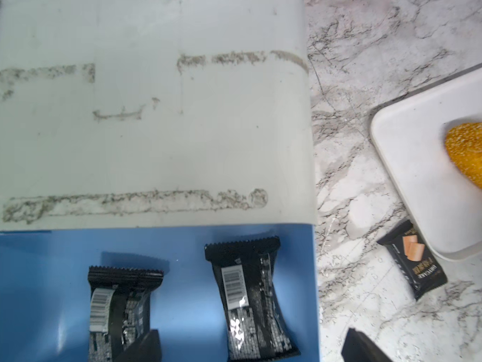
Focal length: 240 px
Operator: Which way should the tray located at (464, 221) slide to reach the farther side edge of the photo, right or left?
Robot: Left
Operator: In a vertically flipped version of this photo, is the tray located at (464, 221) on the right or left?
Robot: Right
